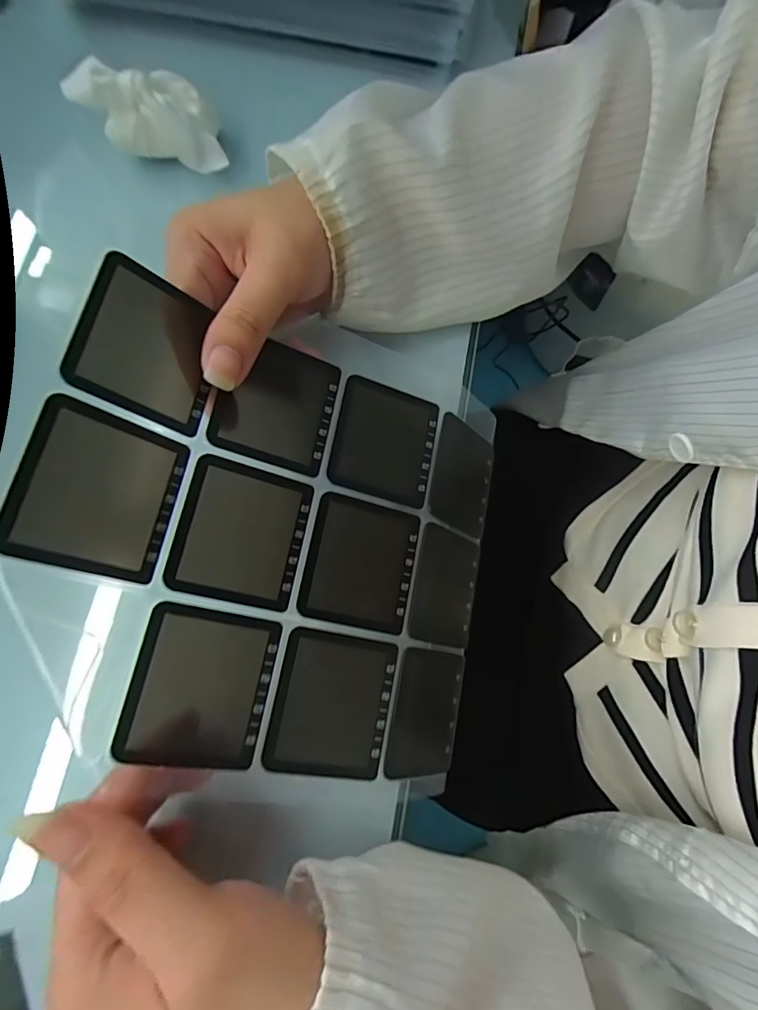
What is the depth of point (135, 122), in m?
0.26
